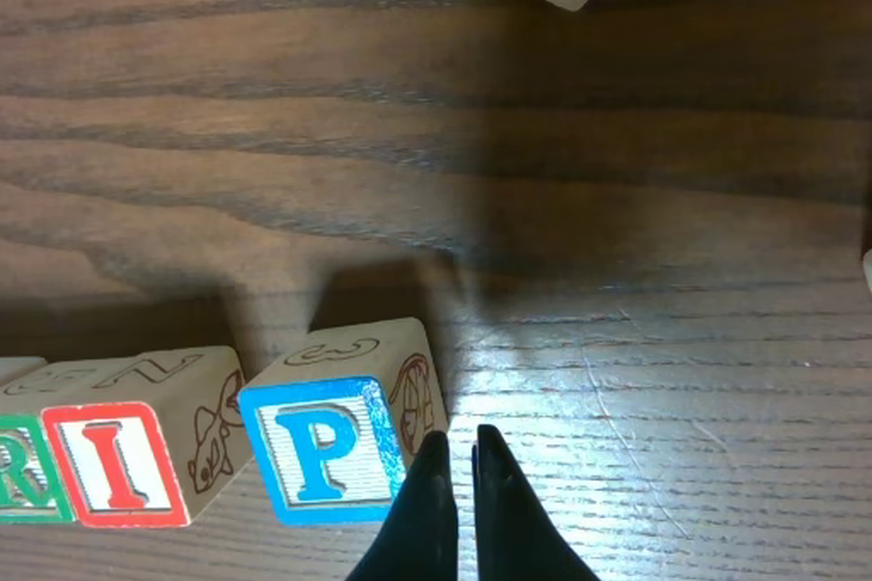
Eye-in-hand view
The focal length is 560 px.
How far does the camera sit from the cube at (341, 406)?
A. 20 cm B. 10 cm
B.
Verify: width of the cube at (341, 406) > 9 cm?
A. No B. Yes
A.
